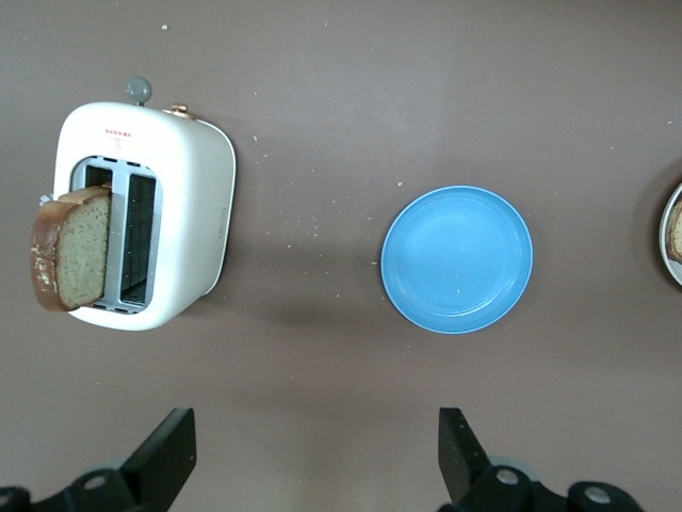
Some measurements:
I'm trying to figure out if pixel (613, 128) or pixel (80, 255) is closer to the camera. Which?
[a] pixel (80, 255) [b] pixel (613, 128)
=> a
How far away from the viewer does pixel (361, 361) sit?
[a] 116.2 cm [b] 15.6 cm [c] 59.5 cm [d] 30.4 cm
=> c
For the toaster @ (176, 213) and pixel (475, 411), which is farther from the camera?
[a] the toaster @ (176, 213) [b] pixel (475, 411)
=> b
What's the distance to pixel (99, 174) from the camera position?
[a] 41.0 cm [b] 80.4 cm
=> a
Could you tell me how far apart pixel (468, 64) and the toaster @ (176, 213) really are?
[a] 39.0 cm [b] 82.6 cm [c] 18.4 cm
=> a
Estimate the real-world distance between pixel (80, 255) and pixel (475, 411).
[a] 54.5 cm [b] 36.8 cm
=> a
